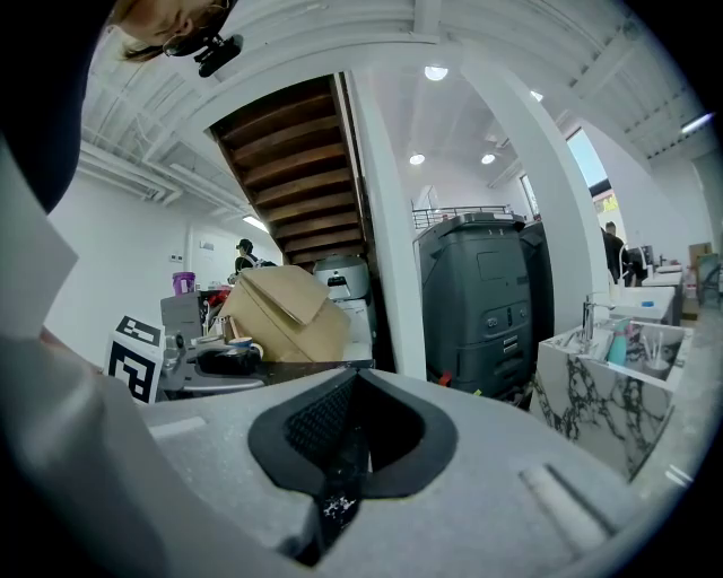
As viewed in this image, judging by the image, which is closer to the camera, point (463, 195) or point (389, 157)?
point (389, 157)

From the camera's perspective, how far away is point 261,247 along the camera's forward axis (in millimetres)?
3546

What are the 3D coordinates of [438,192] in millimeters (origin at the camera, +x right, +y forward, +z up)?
(2528, 4750, 3006)

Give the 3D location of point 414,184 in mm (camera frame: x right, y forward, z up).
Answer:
(1733, 4821, 3252)

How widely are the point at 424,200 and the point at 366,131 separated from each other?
4989mm

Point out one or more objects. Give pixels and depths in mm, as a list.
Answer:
- dark grey bin [485, 295]: 648 mm

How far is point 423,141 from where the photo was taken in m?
3.808

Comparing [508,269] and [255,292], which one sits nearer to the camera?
[255,292]

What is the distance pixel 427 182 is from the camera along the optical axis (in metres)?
4.751

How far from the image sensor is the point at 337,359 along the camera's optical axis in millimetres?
583

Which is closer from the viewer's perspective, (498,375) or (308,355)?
(308,355)

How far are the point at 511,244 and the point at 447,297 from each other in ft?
1.405

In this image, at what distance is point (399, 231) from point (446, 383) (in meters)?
0.728

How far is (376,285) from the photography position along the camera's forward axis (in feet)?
7.547

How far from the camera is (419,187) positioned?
4818mm

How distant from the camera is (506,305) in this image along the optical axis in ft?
2.096

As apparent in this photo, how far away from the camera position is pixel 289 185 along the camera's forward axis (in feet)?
5.371

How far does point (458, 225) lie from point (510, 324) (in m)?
0.521
